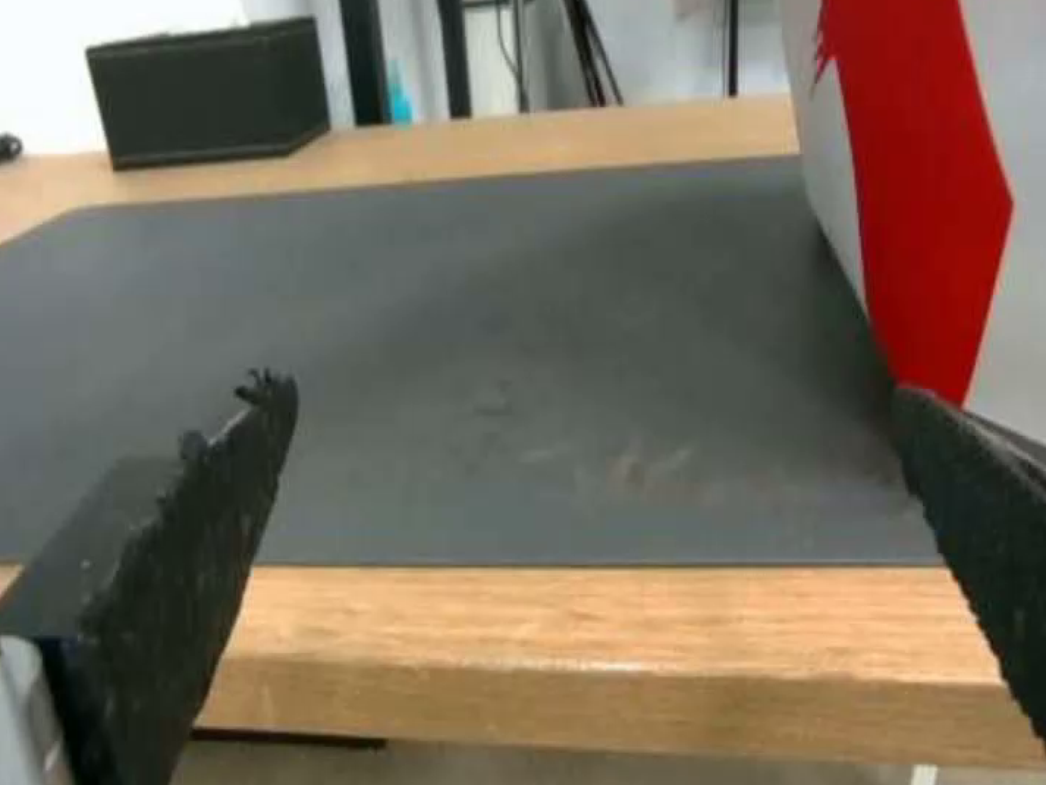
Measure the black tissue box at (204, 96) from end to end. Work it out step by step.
Actual size ≈ 22.9 cm
Edges: (100, 110), (323, 82)
Size in pixels = √((323 - 100)² + (110 - 82)²) = 225 px
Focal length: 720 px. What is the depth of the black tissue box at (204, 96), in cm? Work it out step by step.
Distance from the camera = focal length · actual size / size in pixels = 720 · 22.9 / 225 = 73.3 cm
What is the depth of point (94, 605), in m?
0.076
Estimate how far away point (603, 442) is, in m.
0.274
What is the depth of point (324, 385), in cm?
32.7
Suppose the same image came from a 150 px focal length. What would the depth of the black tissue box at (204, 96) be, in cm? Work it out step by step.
Distance from the camera = focal length · actual size / size in pixels = 150 · 22.9 / 225 = 15.3 cm
